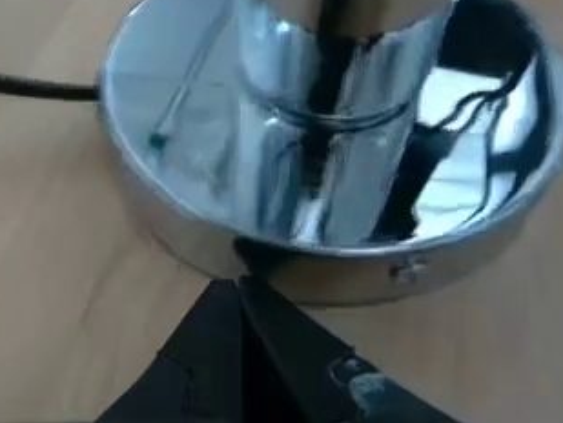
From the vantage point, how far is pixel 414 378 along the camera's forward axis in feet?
0.363

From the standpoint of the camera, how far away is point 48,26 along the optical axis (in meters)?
0.167

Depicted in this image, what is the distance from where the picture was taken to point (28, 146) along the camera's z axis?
0.447 feet

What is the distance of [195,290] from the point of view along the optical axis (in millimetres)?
117

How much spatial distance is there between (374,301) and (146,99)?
60 millimetres

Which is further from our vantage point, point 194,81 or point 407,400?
point 194,81

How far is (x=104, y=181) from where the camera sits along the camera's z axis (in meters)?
0.131

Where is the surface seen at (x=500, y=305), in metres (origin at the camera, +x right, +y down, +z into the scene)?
(0.040, 0.018, 0.120)

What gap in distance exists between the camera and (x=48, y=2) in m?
0.173

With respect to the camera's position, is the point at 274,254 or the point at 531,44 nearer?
the point at 274,254

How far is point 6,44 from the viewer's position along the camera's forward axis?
0.528ft

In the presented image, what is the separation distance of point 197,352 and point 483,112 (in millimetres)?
76

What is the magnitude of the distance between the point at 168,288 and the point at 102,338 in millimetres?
16

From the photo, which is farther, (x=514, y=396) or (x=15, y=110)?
(x=15, y=110)

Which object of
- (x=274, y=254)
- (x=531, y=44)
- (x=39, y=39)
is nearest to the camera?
(x=274, y=254)

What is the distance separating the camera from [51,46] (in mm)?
162

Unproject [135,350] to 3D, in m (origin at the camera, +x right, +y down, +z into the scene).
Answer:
(-0.028, 0.027, 0.110)

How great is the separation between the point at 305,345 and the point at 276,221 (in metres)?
0.029

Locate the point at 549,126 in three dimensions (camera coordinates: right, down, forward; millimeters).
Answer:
(49, -16, 118)

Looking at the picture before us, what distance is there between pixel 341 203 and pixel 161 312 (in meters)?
0.041

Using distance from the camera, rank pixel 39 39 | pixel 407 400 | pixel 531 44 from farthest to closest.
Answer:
pixel 39 39
pixel 531 44
pixel 407 400

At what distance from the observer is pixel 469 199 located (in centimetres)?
10.7

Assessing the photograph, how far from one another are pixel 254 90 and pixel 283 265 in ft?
0.123
